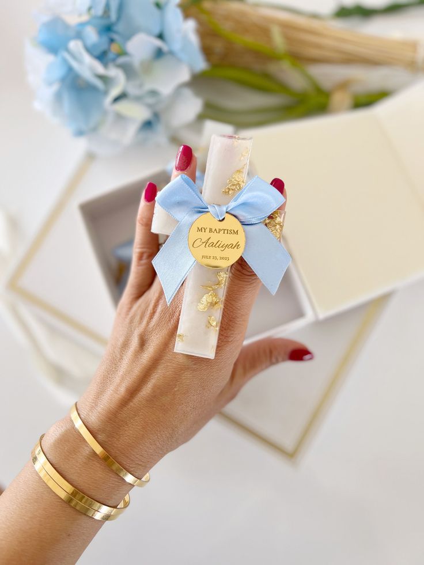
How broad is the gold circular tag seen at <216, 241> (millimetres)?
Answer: Around 30 mm.
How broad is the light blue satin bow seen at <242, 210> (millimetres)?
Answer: Around 59 mm.
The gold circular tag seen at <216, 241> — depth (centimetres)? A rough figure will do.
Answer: Around 37 cm.
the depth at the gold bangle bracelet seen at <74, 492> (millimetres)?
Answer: Around 410 mm.
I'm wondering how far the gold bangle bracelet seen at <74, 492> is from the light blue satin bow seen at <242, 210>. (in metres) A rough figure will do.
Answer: Around 0.19 m.
